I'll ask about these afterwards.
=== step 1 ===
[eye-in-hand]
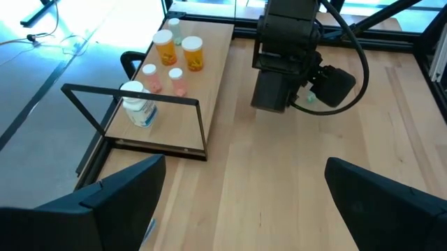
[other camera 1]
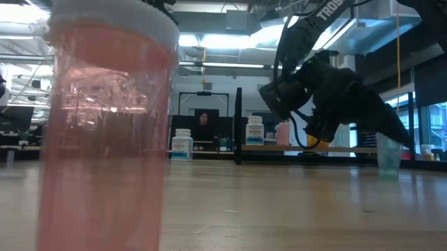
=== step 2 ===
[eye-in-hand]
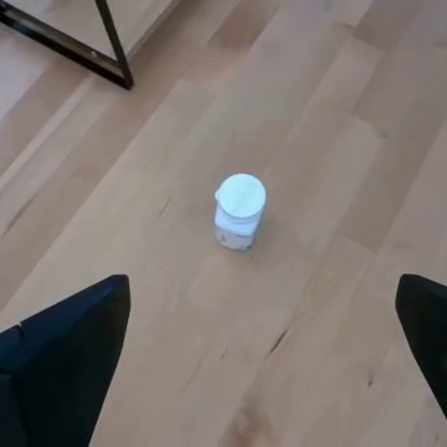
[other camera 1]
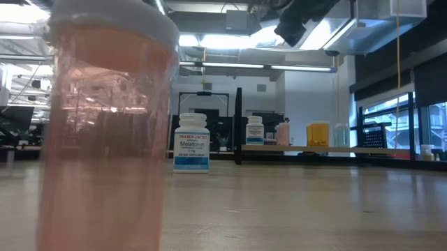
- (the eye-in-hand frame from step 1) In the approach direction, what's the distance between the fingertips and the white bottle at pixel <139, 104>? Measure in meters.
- Roughly 0.286 m.
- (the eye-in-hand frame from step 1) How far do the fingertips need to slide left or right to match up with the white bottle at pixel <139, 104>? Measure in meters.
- 0.160 m left.
